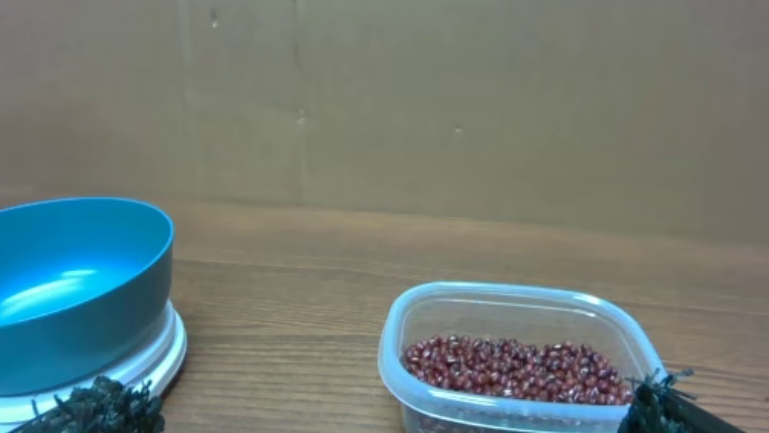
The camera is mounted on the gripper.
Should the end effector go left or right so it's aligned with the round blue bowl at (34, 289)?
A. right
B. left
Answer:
B. left
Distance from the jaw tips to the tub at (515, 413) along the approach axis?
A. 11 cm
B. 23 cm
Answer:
A. 11 cm
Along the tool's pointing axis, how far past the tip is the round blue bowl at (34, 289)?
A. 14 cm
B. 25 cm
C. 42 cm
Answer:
B. 25 cm
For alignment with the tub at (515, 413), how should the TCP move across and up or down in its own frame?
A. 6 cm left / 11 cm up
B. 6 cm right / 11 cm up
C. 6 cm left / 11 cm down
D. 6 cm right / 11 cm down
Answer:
D. 6 cm right / 11 cm down
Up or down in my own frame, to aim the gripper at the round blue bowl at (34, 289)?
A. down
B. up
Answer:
A. down
